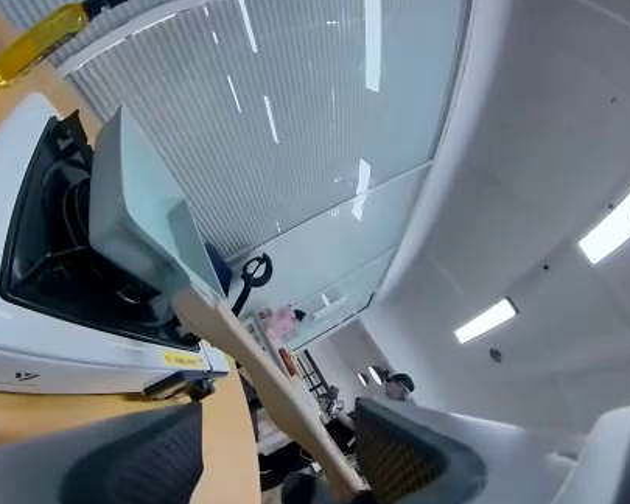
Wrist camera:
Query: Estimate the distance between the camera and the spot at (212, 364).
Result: ~0.23 m
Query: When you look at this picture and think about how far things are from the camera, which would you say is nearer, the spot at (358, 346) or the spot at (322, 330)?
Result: the spot at (322, 330)
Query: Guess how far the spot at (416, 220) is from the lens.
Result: ~2.26 m
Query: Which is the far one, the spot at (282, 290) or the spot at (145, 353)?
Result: the spot at (282, 290)
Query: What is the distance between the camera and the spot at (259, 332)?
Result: ~1.88 m
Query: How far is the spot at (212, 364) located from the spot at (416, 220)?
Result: ~2.36 m
